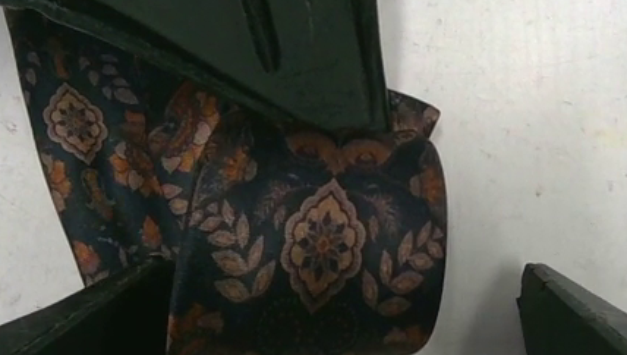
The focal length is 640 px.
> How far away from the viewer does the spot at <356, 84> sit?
That's 13.6 cm.
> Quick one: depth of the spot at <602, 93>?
Roughly 16.5 cm from the viewpoint.
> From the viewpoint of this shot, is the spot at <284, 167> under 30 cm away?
Yes
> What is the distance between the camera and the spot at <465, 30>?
That's 17.6 cm.
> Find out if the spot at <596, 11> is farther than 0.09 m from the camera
Yes
